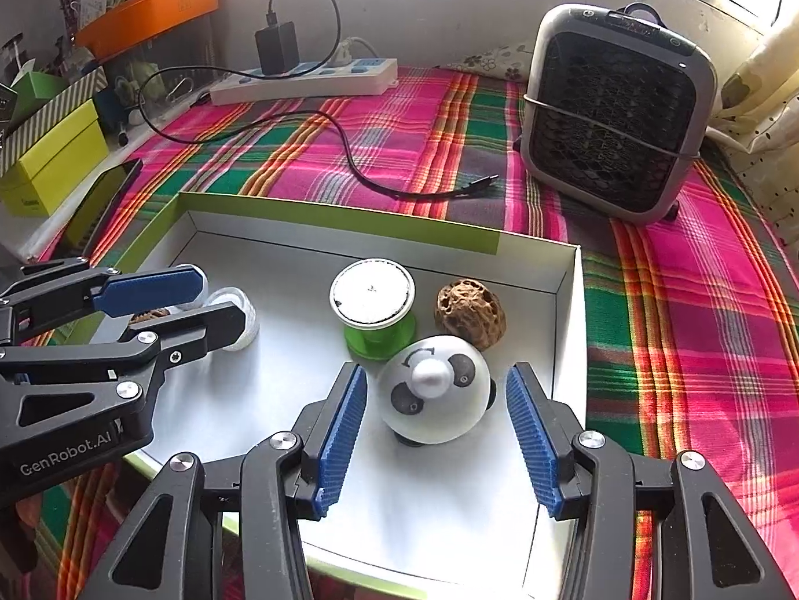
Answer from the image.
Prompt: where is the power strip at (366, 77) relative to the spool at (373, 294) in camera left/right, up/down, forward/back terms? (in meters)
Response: 0.049 left, then 0.227 up, then 0.200 forward

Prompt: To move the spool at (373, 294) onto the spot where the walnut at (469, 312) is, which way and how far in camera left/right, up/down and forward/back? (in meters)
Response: 0.038 right, then 0.007 down, then 0.002 forward

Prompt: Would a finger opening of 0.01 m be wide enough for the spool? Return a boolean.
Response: false

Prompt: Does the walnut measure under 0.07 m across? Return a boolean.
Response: true

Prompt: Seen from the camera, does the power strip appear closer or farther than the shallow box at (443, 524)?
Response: farther

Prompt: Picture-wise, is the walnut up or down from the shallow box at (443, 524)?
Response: up

